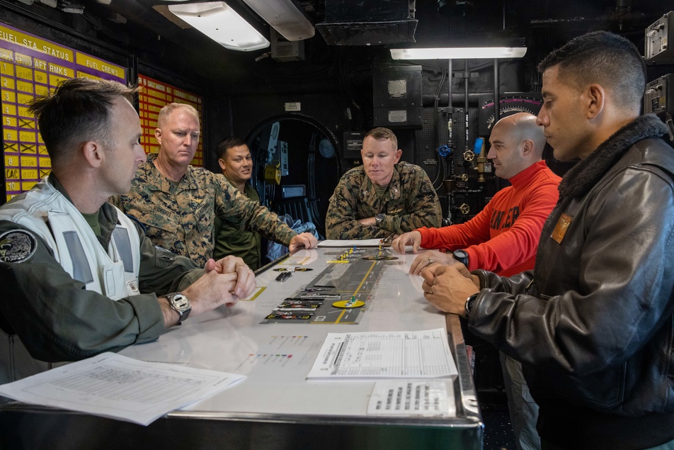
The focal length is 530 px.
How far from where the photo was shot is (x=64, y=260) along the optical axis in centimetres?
157

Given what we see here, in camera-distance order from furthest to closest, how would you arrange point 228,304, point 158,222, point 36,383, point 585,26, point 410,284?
point 585,26 → point 158,222 → point 410,284 → point 228,304 → point 36,383

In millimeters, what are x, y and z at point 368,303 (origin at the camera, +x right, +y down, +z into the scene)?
(112, 280, 1905)

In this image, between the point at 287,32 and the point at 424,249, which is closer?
the point at 424,249

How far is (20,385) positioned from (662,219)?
1.42 m

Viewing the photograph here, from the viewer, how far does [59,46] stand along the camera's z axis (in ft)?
12.2

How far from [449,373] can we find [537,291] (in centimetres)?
50

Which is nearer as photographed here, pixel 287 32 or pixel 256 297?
pixel 256 297

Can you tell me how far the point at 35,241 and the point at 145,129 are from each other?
3.91 metres

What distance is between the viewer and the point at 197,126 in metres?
3.38

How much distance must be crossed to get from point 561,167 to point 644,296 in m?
5.12

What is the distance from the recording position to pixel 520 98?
5.98 metres

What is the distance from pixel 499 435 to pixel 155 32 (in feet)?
13.8

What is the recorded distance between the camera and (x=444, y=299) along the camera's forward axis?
5.38 ft

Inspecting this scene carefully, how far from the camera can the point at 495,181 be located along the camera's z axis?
613 centimetres

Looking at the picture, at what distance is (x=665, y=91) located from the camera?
121 inches

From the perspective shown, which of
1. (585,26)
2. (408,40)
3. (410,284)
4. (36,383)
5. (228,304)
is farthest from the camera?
(585,26)

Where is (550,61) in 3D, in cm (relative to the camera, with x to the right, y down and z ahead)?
(61, -47, 154)

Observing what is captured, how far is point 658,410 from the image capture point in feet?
3.98

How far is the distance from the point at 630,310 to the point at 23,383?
4.29 feet

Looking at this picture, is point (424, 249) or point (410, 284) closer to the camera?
point (410, 284)

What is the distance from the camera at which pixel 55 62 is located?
3678mm

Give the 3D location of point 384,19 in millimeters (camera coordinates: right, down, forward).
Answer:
(348, -1516, 3948)
